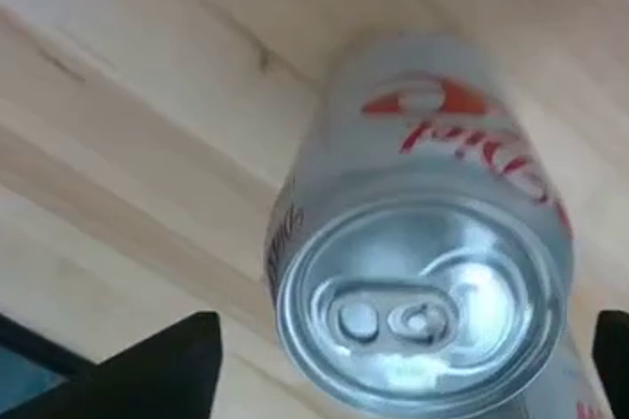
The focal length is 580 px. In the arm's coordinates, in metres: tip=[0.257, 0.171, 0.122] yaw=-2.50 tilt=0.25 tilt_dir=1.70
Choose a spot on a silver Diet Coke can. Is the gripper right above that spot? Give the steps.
Silver Diet Coke can: at (420, 256)
Going straight down, the gripper lands at: (422, 339)
Offset right in the image ≈ -0.002 m
Offset up in the image ≈ 0.018 m
Image right, in the arm's axes = (cos(yaw), sin(yaw)) = (cos(-2.50), sin(-2.50)) = (-0.801, -0.598)
Image up, in the arm's axes = (-sin(yaw), cos(yaw)) = (0.598, -0.801)
Move = offset right × image right + offset up × image up = -0.002 × (-0.801, -0.598) + 0.018 × (0.598, -0.801) = (0.012, -0.013) m
Target = tip + move = (0.257, 0.171) + (0.012, -0.013) = (0.269, 0.158) m
Distance to move = √(0.012² + (-0.013)²) = 0.018 m
Lined up (within 0.02 m)? 0.018 < 0.02, so yes
